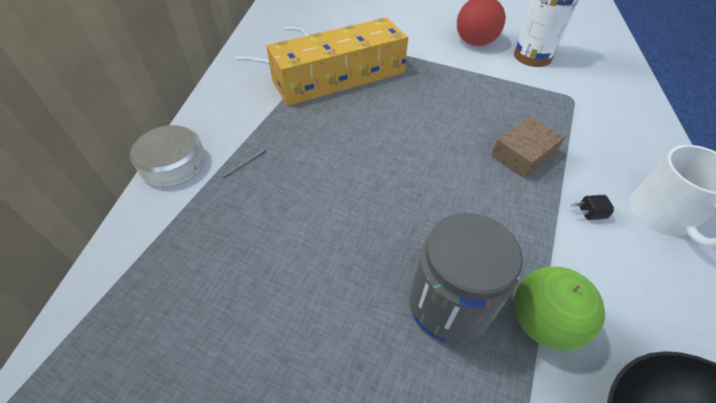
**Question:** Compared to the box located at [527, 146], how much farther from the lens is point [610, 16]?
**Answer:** approx. 287mm

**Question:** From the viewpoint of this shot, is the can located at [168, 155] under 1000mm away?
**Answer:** yes

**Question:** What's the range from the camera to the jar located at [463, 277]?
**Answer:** approx. 298mm

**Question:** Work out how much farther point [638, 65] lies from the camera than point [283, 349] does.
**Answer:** approx. 310mm

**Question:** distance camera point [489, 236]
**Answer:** approx. 321mm

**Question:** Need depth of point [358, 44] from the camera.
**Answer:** approx. 589mm

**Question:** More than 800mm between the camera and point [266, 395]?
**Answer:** no

